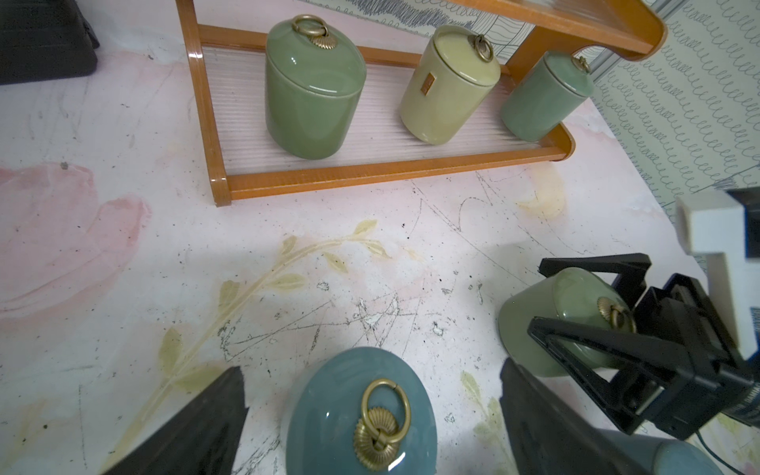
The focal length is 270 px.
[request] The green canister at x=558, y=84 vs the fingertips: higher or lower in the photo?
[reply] Higher.
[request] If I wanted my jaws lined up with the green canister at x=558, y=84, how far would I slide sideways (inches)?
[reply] 9.0 in to the right.
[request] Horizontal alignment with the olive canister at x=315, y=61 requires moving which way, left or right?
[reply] Left.
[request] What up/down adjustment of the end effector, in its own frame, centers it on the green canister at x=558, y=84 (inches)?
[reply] 3.6 in up.
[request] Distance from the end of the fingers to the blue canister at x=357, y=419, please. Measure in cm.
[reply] About 3.5 cm.
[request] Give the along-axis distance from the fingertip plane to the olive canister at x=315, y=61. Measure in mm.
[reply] About 153 mm.
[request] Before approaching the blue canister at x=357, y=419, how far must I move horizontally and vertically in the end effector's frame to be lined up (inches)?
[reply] 0.3 in to the left; 1.3 in down.
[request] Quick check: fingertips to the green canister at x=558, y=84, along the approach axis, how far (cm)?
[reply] About 31.1 cm.
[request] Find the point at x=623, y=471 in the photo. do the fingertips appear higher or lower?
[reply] Higher.
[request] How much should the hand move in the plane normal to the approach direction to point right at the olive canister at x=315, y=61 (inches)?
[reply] 1.6 in to the left; 4.0 in up.
